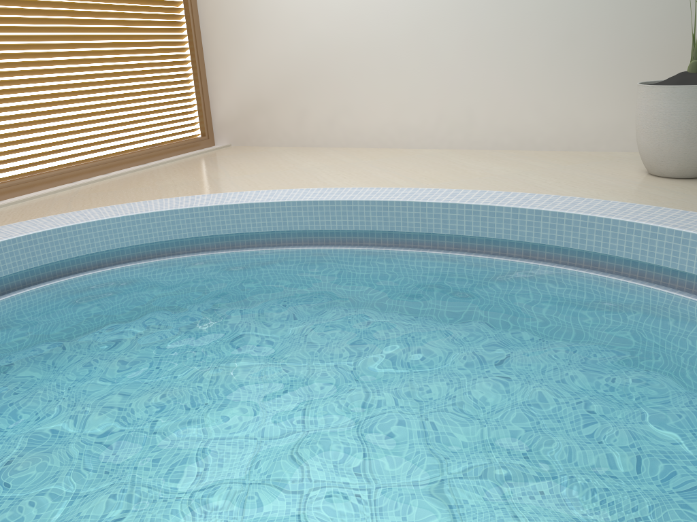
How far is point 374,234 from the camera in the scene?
13.2 ft

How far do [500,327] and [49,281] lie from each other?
269cm

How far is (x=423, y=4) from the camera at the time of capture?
5664 mm

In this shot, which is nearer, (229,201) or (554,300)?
(554,300)

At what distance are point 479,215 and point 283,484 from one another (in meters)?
2.23

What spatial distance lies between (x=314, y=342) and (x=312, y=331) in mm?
115

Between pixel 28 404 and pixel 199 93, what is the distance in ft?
17.0

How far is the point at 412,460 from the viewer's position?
6.27 feet

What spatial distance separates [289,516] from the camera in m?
1.71

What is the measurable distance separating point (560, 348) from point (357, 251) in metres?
1.68

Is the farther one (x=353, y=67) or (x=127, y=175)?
(x=353, y=67)

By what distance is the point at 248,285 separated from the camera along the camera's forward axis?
345 cm

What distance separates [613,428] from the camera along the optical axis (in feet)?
6.60

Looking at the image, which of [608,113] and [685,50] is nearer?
[685,50]

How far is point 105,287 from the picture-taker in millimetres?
3560

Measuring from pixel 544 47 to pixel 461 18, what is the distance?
2.65 feet

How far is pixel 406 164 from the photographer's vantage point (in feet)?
17.5

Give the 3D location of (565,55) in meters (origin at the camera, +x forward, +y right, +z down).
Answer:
(5.29, 1.90, -1.81)

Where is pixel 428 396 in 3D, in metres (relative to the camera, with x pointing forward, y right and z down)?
(2.26, 0.30, 0.51)

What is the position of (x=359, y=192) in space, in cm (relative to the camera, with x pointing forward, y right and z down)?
(405, 7, -46)

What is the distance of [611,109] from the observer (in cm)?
528

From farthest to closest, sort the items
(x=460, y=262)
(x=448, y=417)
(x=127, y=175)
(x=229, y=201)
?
(x=127, y=175)
(x=229, y=201)
(x=460, y=262)
(x=448, y=417)

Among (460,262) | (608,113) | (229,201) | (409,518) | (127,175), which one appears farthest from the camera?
(127,175)
